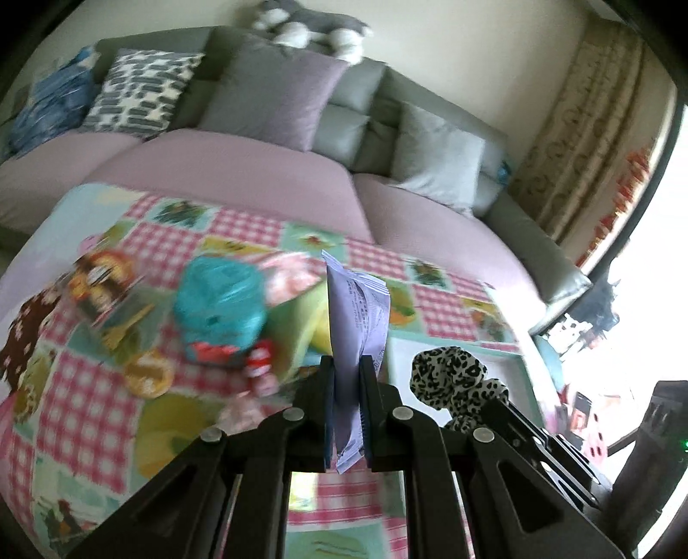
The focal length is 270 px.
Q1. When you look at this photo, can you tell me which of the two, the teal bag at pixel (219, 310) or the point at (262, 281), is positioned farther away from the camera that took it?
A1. The point at (262, 281) is the more distant one.

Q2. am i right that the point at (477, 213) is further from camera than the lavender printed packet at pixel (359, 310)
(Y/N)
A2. Y.

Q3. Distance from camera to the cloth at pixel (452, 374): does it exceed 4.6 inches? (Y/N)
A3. Y.

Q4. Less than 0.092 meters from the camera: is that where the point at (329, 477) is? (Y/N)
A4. N.

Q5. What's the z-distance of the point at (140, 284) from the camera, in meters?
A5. Roughly 0.266 meters.

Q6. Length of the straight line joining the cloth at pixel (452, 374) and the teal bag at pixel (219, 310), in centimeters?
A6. approx 18.9 centimeters

